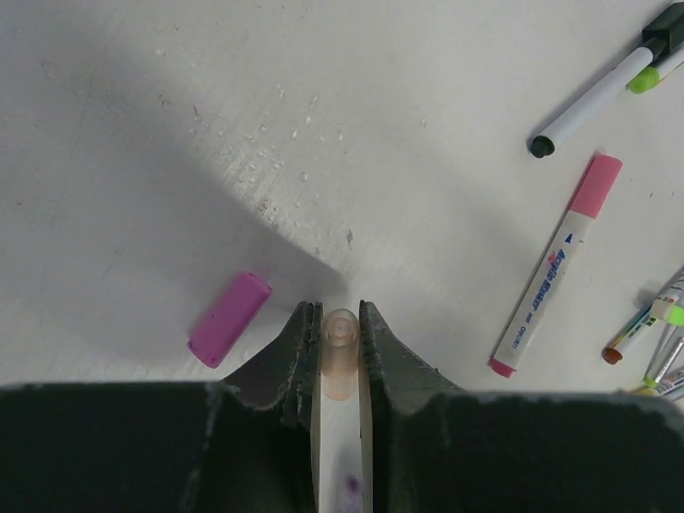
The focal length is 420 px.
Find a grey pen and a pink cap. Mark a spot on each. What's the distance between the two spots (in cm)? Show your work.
Grey pen: at (652, 373), depth ≈ 35.0 cm
Pink cap: at (221, 326), depth ≈ 13.0 cm
Gap across the image ≈ 30.9 cm
Depth gap = 35.0 − 13.0 = 22.0 cm
Distance = √(gap across the image² + depth gap²) = √(30.9² + 22.0²) = 37.9 cm
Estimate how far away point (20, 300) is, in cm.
10.6
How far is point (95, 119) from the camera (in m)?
0.100
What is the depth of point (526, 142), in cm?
17.8
